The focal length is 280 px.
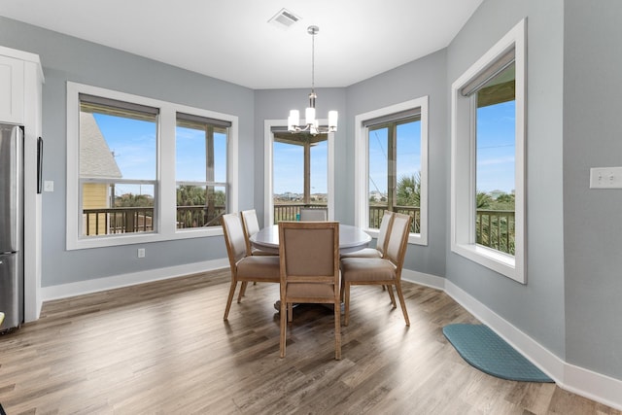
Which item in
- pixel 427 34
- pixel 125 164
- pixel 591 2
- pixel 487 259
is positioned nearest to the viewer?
pixel 591 2

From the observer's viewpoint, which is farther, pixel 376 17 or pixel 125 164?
pixel 125 164

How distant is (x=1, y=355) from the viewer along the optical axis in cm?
195

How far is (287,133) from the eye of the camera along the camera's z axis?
4.65 metres

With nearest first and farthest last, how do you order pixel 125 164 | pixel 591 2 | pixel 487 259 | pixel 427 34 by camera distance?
pixel 591 2, pixel 487 259, pixel 427 34, pixel 125 164

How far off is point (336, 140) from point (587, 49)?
308cm

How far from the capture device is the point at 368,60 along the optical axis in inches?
142

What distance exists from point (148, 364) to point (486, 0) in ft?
12.6

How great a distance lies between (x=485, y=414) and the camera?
1436 millimetres

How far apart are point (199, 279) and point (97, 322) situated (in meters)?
1.31

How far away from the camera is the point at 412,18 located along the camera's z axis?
8.99ft

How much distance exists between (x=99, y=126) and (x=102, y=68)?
2.16 feet

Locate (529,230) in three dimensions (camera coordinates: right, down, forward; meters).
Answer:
(1.49, 0.16, 1.94)

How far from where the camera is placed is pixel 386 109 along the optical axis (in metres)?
3.88

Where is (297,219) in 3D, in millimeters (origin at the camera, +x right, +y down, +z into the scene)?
(-194, 172, 4211)

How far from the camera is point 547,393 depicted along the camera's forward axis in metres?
1.59

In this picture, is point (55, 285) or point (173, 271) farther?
point (173, 271)

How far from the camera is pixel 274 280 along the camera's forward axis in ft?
7.86

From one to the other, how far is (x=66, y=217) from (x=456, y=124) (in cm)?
429

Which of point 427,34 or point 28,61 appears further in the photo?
point 427,34

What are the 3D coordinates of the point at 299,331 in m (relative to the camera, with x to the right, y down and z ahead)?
(-0.09, 1.01, 2.30)

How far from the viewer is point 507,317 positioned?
2.16 metres

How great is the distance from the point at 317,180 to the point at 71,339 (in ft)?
11.4
